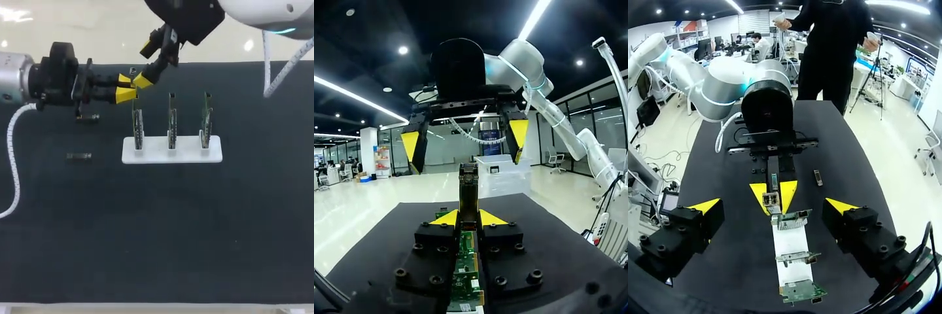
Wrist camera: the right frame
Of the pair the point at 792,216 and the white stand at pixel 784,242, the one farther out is the white stand at pixel 784,242.
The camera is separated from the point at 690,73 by 0.27 meters.
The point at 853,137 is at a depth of 0.52 meters.
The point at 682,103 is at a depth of 2.21 meters.
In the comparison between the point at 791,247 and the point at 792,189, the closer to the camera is the point at 792,189.
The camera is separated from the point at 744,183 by 0.39 meters.
